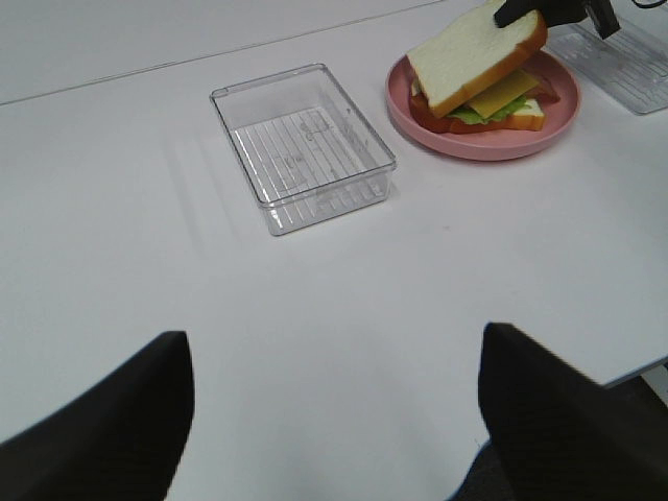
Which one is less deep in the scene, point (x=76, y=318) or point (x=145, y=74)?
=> point (x=76, y=318)
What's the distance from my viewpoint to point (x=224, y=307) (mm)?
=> 428
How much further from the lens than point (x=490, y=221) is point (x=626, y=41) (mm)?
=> 190
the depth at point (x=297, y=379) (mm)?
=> 384
